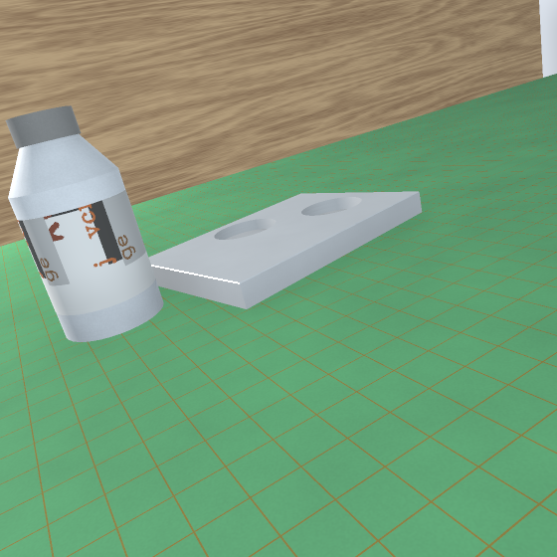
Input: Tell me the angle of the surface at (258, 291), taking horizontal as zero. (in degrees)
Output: 90 deg
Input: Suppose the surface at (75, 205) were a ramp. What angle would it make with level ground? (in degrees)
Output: 89 deg
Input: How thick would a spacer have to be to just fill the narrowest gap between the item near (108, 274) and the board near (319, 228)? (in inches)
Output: 0.4in
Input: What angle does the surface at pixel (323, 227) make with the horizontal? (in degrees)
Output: 0 deg
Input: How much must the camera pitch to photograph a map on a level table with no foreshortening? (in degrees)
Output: 70 deg
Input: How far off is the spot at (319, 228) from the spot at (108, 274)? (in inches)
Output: 4.8in
